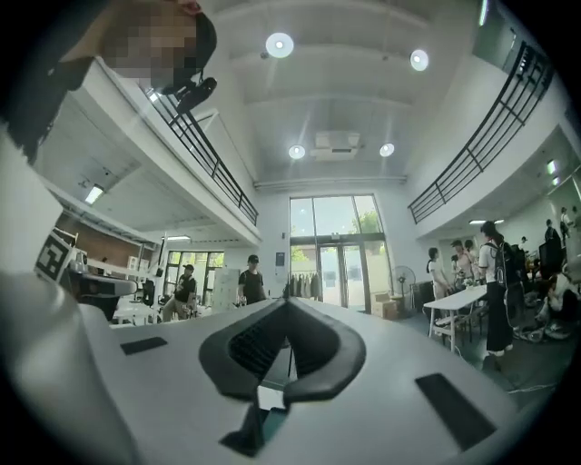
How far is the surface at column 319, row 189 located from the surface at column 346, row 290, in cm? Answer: 378.1 cm
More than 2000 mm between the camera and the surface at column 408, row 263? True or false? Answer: true
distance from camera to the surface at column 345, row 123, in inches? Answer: 145.6 in
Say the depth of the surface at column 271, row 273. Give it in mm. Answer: 4115 mm
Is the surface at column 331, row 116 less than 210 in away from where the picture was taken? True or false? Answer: true
